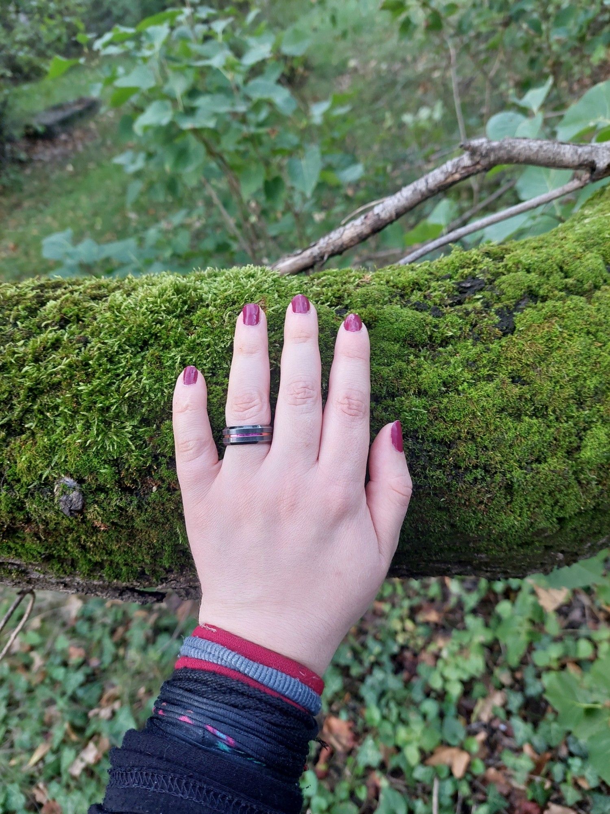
distance from the knit cuff @ x=261, y=655 to the silver ring @ x=247, y=434 is roughly 103mm
The range from the camera to the striped sweater cuff @ x=253, y=671 is 238mm.
Judging by eye, the knit cuff @ x=261, y=655 is 243mm from the camera.
The distance from the spot at x=454, y=445 to the striped sweater cuff @ x=253, y=671 is 145mm.
